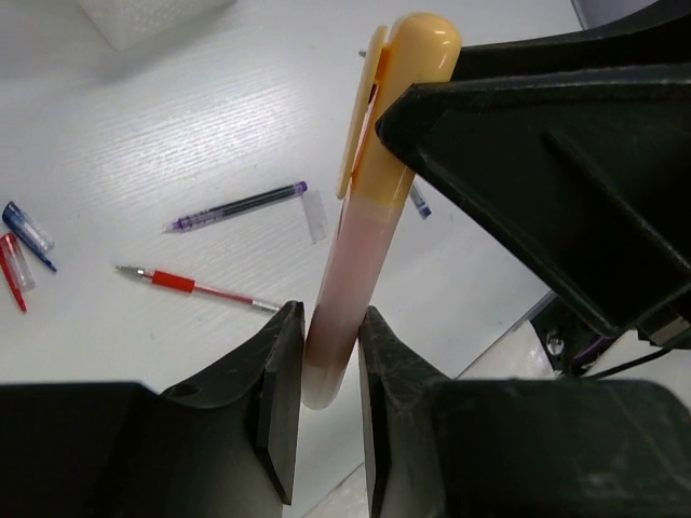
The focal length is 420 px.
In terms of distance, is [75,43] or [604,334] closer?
[604,334]

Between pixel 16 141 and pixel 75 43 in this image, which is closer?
pixel 16 141

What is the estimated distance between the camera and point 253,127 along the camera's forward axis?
13.96 inches

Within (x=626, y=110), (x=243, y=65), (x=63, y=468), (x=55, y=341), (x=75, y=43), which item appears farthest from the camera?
(x=243, y=65)

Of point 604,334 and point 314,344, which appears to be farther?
point 314,344

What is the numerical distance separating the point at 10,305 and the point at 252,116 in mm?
222

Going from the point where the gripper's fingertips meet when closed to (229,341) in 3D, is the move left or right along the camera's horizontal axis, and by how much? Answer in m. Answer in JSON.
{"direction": "left", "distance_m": 0.087}

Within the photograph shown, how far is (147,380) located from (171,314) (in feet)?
0.160

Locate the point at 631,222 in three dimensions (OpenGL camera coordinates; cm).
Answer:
(6.3, 0.9, -9.3)

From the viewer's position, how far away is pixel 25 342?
26.9 cm

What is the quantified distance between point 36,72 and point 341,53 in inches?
9.78

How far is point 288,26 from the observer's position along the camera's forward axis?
1.245ft

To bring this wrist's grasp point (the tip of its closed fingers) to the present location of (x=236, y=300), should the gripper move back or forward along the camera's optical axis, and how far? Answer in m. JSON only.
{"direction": "forward", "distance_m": 0.185}

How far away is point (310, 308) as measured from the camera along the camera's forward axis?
0.365m

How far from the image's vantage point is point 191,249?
32.3cm

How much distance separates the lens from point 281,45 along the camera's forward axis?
374mm

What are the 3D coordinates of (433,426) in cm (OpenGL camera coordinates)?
(0.7, -1.4, -3.5)

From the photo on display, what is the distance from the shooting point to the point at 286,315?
12.7cm

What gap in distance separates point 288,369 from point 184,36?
329 millimetres

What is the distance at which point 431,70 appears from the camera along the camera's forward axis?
90 millimetres

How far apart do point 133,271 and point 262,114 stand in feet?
0.546

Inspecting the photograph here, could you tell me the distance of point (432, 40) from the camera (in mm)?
87

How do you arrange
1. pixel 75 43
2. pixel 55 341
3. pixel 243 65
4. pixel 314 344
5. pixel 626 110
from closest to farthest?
pixel 626 110
pixel 314 344
pixel 55 341
pixel 75 43
pixel 243 65

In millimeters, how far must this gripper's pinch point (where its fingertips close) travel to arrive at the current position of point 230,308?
204

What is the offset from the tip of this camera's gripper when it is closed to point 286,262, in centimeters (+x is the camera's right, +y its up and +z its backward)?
(-4.6, 1.8, -20.8)

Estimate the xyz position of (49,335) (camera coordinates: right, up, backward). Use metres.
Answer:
(-0.198, -0.046, -0.276)

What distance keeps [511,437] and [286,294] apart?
330 mm
